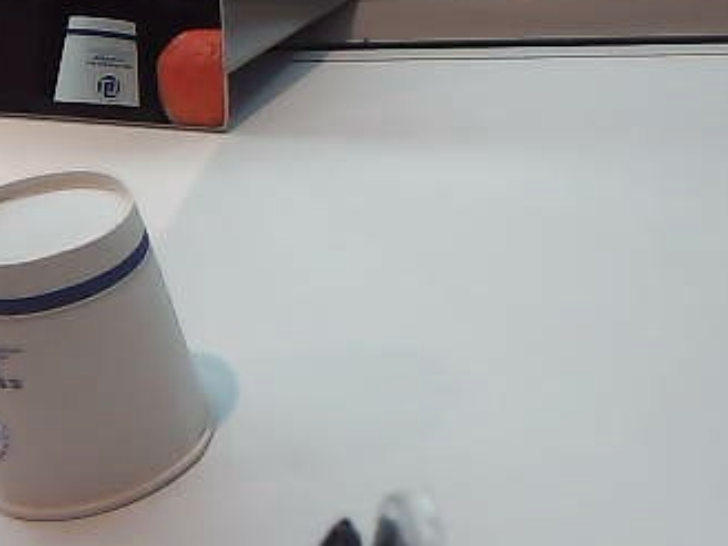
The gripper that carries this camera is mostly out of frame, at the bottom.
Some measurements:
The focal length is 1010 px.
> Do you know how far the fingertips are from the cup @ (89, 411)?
Roughly 0.228 m
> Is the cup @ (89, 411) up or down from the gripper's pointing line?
Down
